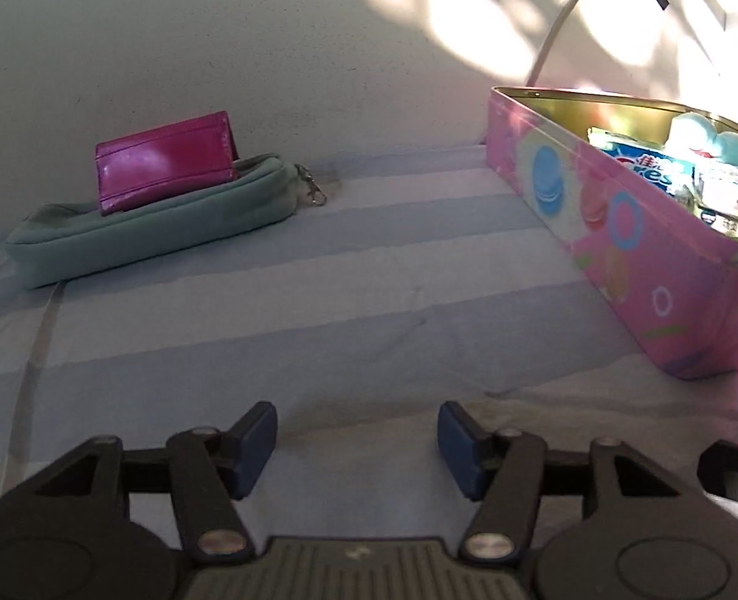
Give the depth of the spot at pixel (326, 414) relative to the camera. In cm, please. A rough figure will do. 17
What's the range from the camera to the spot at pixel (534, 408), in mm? 168
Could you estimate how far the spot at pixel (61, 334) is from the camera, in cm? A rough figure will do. 21
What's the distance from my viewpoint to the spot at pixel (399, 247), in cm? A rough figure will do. 27
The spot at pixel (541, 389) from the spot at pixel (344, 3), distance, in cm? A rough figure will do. 35
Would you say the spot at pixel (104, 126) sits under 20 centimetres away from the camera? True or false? False
